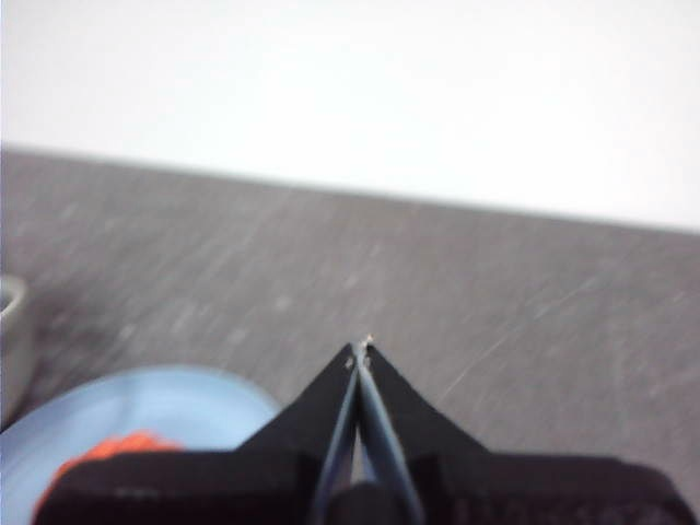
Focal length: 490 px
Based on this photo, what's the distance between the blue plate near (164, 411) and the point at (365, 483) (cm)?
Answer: I'd say 33.3 cm.
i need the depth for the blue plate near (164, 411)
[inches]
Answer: Close to 14.4 in.
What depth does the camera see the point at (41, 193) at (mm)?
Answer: Around 712 mm.
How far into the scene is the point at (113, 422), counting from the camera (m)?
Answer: Somewhere near 0.355 m.
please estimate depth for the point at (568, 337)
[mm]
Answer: Around 486 mm.
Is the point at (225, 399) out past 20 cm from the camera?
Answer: yep
